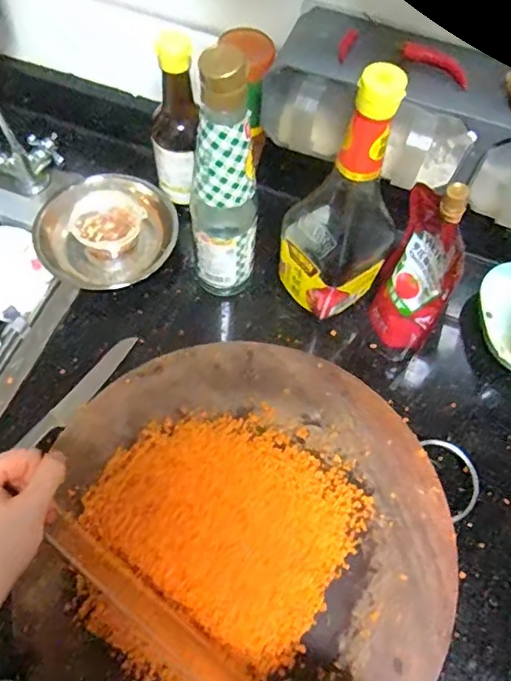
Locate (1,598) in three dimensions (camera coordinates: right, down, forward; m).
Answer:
(-0.149, 0.152, 0.320)

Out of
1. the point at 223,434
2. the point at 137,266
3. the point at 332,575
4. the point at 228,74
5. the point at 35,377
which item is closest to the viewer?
the point at 228,74

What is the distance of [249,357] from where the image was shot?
0.504 m

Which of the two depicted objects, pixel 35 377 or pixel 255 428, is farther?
pixel 35 377

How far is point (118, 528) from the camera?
0.424m

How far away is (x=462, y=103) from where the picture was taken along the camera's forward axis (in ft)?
1.382

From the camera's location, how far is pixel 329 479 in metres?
0.456

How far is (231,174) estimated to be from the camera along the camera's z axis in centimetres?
43.2

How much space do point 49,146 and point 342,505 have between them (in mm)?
488

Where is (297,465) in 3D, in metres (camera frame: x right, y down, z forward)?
(0.035, 0.106, 0.458)

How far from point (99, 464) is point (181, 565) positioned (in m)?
0.108

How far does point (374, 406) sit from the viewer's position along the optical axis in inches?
19.22

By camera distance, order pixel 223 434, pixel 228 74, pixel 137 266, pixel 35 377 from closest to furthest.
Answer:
pixel 228 74 < pixel 223 434 < pixel 35 377 < pixel 137 266

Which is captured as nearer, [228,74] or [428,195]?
[228,74]

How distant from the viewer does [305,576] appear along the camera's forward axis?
1.369ft

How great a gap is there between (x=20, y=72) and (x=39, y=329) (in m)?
0.281

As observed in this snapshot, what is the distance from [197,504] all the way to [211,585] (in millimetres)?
60

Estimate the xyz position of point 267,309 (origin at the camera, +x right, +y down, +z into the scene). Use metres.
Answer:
(0.013, -0.034, 0.580)

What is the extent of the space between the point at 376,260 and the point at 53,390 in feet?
1.077

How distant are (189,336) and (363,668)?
1.081 ft

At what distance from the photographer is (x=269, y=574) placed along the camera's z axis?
41.4 cm

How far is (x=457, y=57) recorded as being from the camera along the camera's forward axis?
42.6 centimetres
